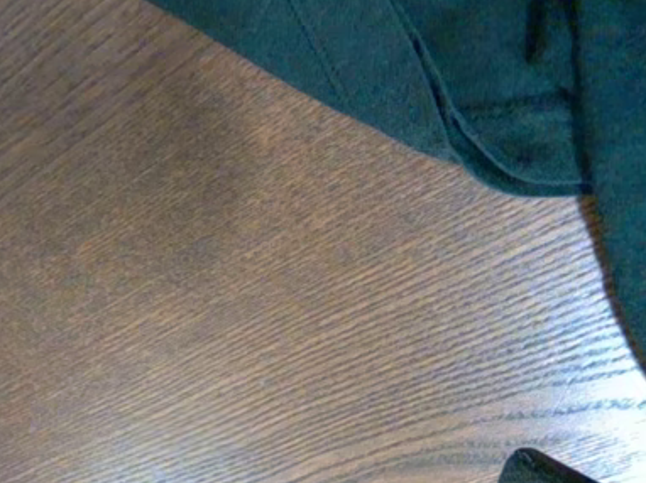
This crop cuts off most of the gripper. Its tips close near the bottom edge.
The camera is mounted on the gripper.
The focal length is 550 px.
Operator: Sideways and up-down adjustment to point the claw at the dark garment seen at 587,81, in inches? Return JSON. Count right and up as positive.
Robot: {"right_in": 3.7, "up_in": 2.2}
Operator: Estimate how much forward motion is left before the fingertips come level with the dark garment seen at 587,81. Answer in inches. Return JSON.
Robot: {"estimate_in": 3.4}
